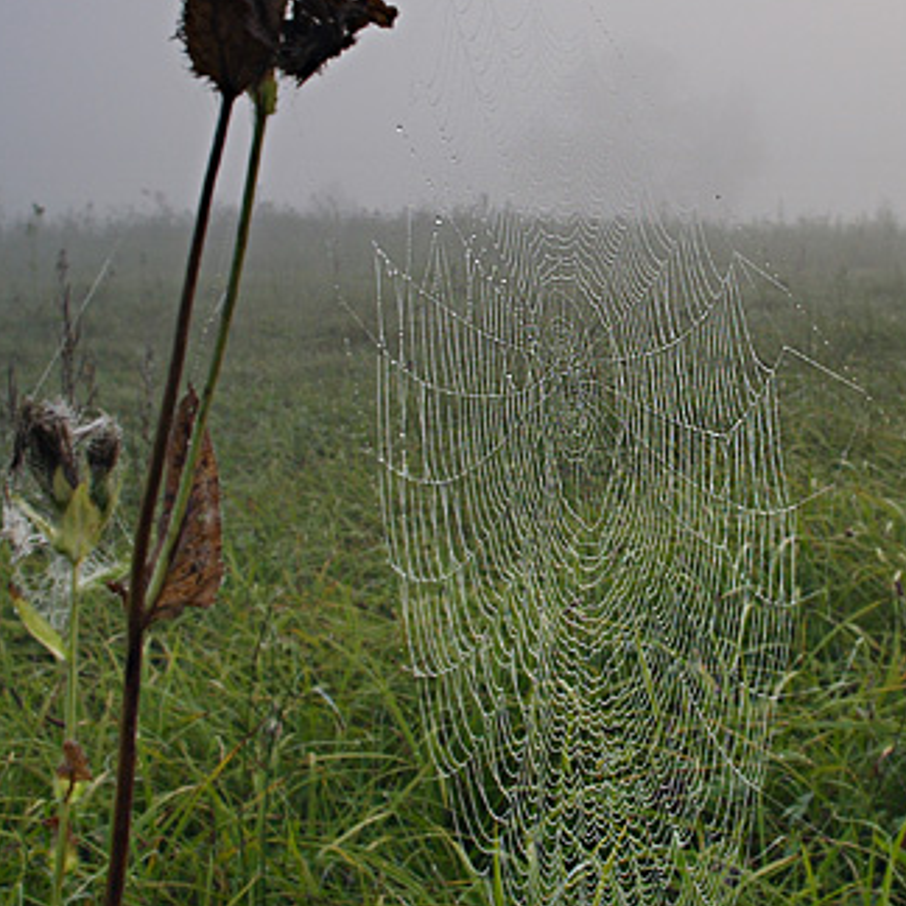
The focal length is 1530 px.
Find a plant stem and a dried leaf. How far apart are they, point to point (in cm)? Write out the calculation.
Plant stem: pixel (160, 560), depth ≈ 59.0 cm
Dried leaf: pixel (197, 521), depth ≈ 58.5 cm
Gap in the image plane ≈ 2.2 cm
Depth gap = 59.0 - 58.5 = 0.5 cm
Straight-line distance = sqrt(gap in the image plane^2 + depth gap^2) = sqrt(2.2^2 + 0.5^2) = 2.3 cm
